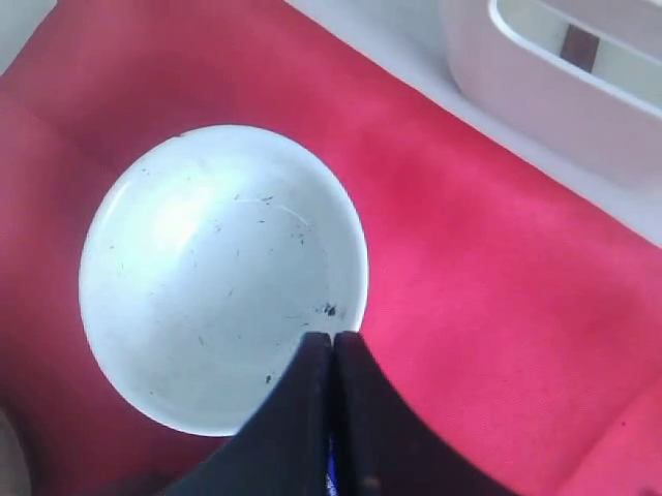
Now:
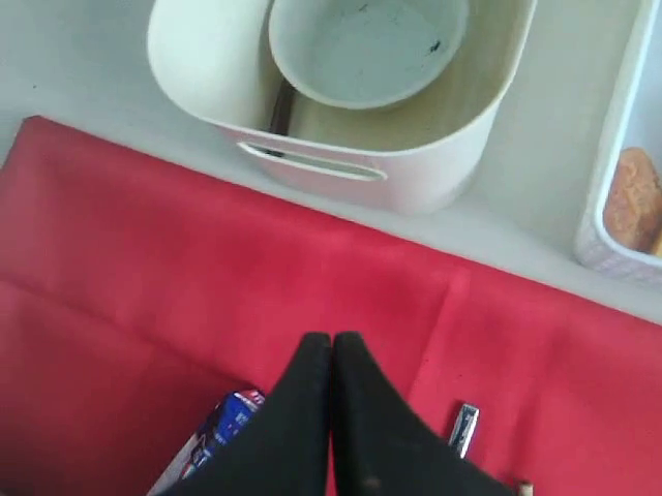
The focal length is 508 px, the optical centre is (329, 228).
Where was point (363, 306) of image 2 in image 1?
[548, 316]
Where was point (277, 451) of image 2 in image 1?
on the gripper
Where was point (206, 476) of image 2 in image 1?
on the gripper
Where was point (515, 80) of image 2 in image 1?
out of view
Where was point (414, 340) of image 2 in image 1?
[612, 389]
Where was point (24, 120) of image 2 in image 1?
out of view
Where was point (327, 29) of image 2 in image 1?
out of view
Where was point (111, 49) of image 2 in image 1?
out of view
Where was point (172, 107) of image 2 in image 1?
out of view
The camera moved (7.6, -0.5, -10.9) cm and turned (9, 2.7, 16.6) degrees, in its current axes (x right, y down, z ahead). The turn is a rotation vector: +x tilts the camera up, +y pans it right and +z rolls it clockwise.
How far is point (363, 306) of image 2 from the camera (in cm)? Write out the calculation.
Same point in image 1: (548, 316)
Lens distortion: small
Without the rotation = (548, 316) rotated by (-9, -2.7, -16.6) degrees = (554, 333)
Disparity in x = 554 − 363 = 191 px
Pixels from centre = 554 − 329 = 225 px
Depth = (focal length × move right − pixels from centre × move ahead) ÷ disparity = (508 × 7.6 − 225 × (-10.9)) ÷ 191 = (3860.8 − (-2452.5)) ÷ 191 = 6313.3 ÷ 191 = 33.1 cm
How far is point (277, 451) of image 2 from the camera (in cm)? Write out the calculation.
Same point in image 1: it moves with the camera, so can't triangulate
Estimated depth ≈ 7.1 cm
